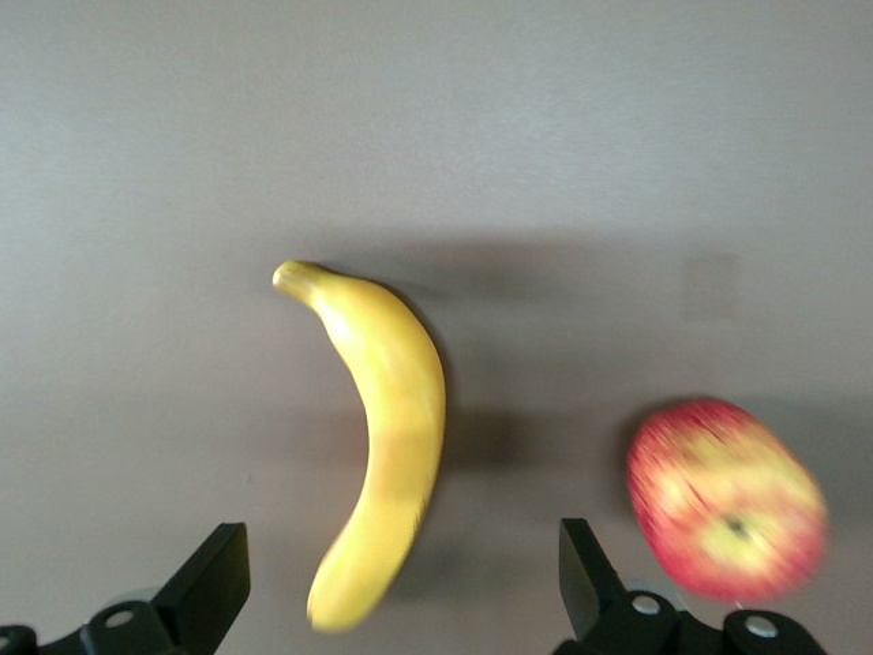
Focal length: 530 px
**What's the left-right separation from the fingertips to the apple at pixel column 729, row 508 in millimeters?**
118 to the right

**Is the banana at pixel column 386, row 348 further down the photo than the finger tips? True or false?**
false

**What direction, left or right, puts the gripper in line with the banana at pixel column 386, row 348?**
left

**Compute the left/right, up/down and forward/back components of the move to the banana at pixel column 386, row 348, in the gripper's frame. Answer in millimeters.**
13 to the left, 50 up, 71 forward

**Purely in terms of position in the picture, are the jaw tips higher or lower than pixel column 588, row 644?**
higher

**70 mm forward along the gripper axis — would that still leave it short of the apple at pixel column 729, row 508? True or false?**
false

